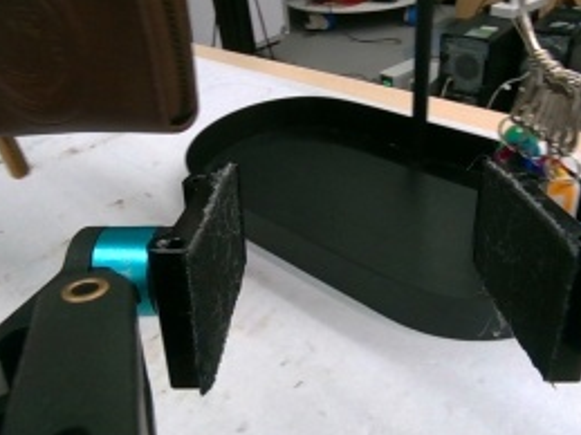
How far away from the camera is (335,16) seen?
2.859 metres

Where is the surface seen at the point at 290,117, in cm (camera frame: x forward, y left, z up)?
(43.2, -0.1, 8.8)

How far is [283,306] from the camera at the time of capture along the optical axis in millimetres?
273

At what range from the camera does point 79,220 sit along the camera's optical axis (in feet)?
1.211

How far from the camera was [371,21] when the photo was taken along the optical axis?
2.865 m

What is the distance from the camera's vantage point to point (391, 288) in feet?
0.789

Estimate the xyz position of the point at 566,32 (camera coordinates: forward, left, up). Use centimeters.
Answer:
(143.4, -84.0, 56.3)

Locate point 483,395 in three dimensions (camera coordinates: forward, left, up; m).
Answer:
(0.212, -0.087, -0.080)

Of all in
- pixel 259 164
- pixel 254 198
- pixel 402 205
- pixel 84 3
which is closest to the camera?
pixel 84 3

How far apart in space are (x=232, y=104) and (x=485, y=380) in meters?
0.384

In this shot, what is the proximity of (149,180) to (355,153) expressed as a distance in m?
0.170

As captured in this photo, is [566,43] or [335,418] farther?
[566,43]

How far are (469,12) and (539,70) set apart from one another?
100.50 inches

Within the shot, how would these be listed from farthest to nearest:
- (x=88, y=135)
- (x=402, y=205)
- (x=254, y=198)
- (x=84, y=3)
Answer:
1. (x=88, y=135)
2. (x=254, y=198)
3. (x=402, y=205)
4. (x=84, y=3)

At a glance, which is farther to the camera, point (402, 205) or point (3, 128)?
point (402, 205)

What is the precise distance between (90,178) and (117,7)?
10.97 inches

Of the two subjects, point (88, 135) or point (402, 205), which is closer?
point (402, 205)

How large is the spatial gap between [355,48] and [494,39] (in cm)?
117.3

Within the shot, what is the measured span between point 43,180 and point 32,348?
0.408 m

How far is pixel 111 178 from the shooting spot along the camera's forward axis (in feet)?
1.363

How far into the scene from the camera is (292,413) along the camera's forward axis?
0.717 feet

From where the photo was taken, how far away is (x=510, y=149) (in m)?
0.267

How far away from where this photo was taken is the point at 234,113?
16.40 inches
